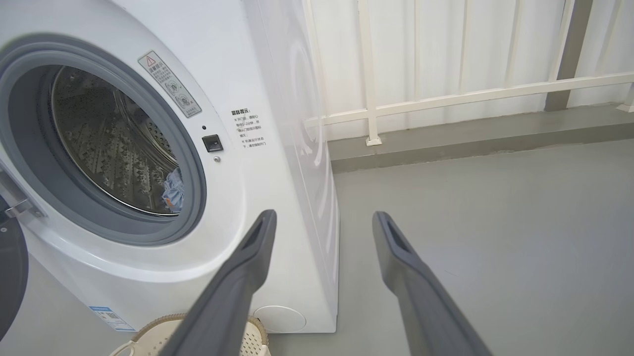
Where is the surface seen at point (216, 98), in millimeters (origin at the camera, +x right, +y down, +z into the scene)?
(-110, -86, 264)

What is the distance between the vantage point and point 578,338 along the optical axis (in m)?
0.389

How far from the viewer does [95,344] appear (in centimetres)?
58.2

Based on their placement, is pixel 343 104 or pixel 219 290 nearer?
pixel 219 290

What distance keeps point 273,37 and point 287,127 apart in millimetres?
111

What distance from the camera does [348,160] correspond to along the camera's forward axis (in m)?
1.035

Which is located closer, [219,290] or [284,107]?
[219,290]

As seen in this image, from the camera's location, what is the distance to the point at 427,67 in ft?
3.133

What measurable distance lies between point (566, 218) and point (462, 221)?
26.3 cm

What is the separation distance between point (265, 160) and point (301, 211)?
0.293 feet

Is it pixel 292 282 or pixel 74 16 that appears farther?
pixel 292 282

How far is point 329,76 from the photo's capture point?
0.994 meters

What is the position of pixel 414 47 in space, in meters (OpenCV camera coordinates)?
(0.377, -0.498, 0.921)

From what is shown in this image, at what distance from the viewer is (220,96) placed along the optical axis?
0.863 ft

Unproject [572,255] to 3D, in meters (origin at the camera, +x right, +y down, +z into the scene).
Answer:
(0.593, 0.183, 0.530)

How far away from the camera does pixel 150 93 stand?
28.4cm

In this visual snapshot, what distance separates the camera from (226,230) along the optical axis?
386 mm

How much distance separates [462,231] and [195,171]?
689 millimetres

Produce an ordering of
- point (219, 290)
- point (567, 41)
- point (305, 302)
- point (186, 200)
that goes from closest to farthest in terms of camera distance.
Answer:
point (219, 290), point (186, 200), point (305, 302), point (567, 41)

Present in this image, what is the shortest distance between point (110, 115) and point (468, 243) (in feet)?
3.132

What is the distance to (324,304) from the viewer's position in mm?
434

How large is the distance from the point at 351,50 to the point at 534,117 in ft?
2.780

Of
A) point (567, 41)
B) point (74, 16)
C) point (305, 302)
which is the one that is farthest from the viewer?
point (567, 41)
